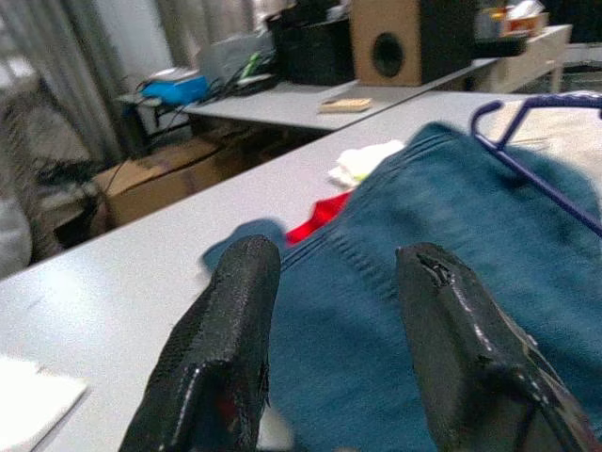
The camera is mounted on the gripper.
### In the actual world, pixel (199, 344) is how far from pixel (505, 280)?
0.178 meters

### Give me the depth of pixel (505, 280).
0.194 meters

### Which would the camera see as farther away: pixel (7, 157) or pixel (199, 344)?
pixel (7, 157)

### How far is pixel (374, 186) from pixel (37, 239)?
1.097 meters

